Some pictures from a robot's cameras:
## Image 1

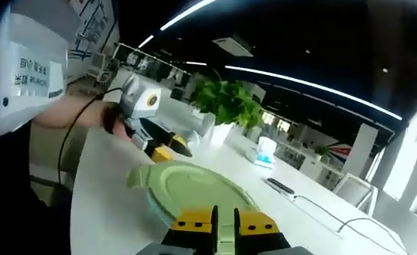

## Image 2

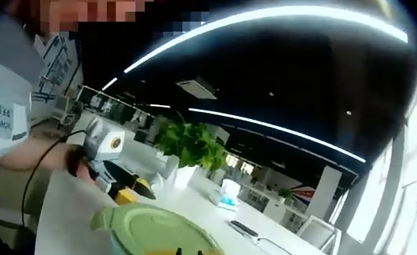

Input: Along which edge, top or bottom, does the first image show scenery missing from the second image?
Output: Bottom
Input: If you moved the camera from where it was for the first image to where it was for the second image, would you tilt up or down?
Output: Up
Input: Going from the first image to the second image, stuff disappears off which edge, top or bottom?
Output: Bottom
